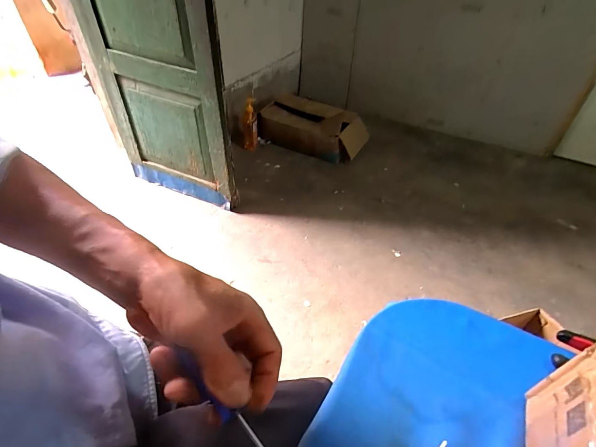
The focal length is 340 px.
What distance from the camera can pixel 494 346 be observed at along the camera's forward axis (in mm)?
349

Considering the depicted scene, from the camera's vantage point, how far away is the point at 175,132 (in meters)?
1.279

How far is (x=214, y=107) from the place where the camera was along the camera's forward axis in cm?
115.9

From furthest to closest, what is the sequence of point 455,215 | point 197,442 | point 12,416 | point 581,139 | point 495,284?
point 581,139, point 455,215, point 495,284, point 197,442, point 12,416

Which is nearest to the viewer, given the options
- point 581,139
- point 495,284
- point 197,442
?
point 197,442

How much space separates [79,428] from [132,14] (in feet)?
4.003

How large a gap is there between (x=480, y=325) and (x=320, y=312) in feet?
2.505

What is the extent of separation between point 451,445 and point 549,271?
1243mm

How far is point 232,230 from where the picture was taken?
135.2cm

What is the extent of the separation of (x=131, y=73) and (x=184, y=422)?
125.0 centimetres

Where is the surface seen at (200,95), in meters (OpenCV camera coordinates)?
(-0.336, -0.441, 1.159)

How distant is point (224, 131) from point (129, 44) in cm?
42.7

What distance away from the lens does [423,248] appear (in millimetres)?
1332

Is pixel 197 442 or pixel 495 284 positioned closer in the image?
pixel 197 442

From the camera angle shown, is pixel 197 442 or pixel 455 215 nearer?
pixel 197 442

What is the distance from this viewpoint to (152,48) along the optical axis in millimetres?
1127

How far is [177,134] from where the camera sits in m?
1.284

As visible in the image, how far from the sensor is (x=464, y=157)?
1.793 meters

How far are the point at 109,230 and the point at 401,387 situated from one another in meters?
0.298

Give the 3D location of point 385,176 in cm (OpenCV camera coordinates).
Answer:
(43.4, -23.6, 167.1)

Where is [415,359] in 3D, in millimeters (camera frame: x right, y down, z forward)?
(118, 137, 340)

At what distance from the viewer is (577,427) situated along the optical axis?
22.3 centimetres

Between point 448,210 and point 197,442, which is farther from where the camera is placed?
point 448,210
